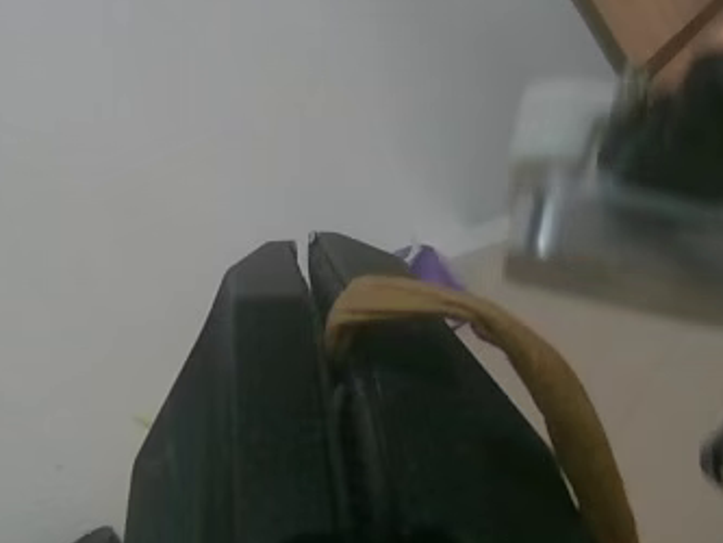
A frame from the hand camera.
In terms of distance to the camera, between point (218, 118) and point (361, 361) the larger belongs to point (218, 118).
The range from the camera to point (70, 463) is 27.0 inches.
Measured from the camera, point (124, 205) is 30.5 inches away.
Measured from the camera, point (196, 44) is 33.3 inches away.
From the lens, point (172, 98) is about 32.3 inches away.
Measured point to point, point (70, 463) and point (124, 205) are 9.4 inches apart.
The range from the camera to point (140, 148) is 31.2 inches.
